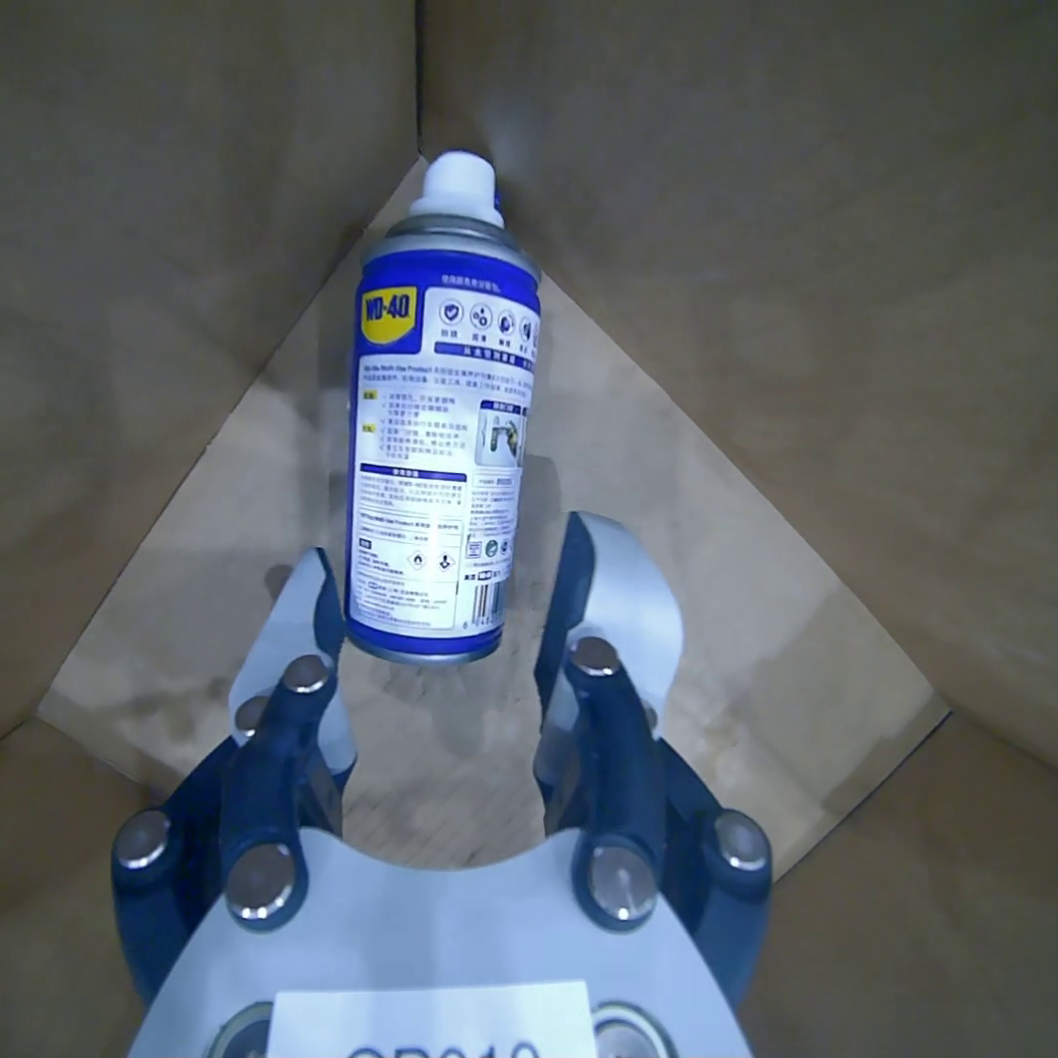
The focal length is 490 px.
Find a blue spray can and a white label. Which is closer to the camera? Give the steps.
Blue spray can: pixel (445, 303), depth ~ 10.7 cm
White label: pixel (512, 1019), depth ~ 5.0 cm
Compare the depths: 5.0 < 10.7
Answer: white label
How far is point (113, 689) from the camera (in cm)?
17.4
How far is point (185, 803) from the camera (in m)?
0.074
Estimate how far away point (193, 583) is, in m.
0.169
